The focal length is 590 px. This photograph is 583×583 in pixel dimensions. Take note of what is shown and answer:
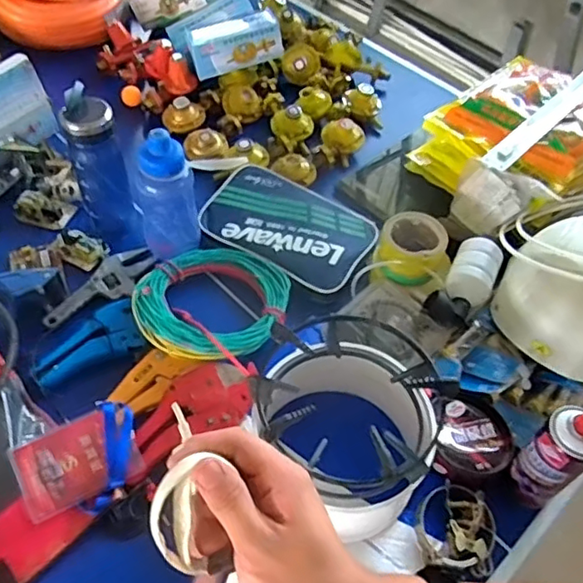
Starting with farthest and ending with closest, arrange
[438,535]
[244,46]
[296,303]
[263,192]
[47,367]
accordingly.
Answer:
[244,46] → [263,192] → [296,303] → [47,367] → [438,535]

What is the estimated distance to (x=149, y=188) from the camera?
86.6 cm

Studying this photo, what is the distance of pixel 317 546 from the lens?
12.90 inches

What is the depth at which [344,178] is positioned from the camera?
112.2cm

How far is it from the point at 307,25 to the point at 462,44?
5.094ft

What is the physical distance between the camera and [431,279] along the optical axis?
2.967 feet

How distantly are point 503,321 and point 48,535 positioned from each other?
0.67 meters

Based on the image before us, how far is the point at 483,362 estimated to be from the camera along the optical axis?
0.85 m

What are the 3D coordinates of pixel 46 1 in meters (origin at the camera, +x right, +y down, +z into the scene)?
(-0.518, -0.614, 1.247)

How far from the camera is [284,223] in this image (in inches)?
38.59

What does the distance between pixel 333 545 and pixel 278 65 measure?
1132 mm

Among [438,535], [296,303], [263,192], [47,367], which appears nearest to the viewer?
[438,535]

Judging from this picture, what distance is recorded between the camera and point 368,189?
45.43 inches

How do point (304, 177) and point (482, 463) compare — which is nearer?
point (482, 463)

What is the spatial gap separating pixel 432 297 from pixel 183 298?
388 mm

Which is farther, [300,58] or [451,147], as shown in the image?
[300,58]

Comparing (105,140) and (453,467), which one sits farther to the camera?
(105,140)

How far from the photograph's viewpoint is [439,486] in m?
0.74

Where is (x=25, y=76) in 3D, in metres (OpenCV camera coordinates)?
(-0.478, -0.386, 1.059)

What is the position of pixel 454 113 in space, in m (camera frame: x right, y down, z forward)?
(0.283, -0.309, 1.022)

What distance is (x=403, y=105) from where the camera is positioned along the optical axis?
1.24 meters

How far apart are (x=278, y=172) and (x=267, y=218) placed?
0.12 meters

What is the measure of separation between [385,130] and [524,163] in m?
0.33
